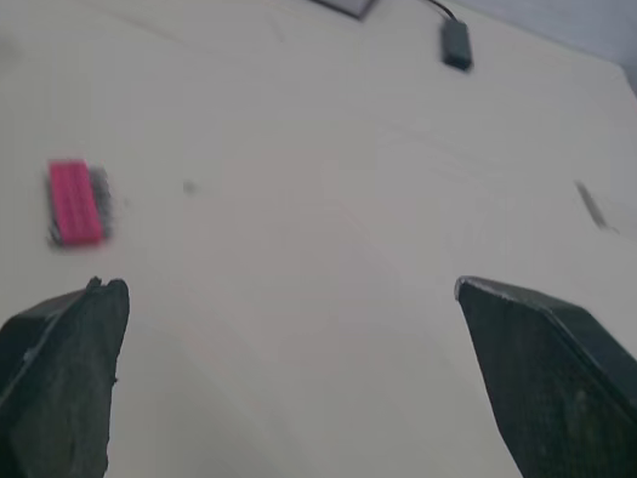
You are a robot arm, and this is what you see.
Query: Hey, how wide's the bit holder near (74, 204)? Roughly is fine.
Result: 1 inch
Query: How far does the camera sit from the bit holder near (74, 204)?
(A) 4 inches
(B) 9 inches
(C) 6 inches
Result: (B) 9 inches
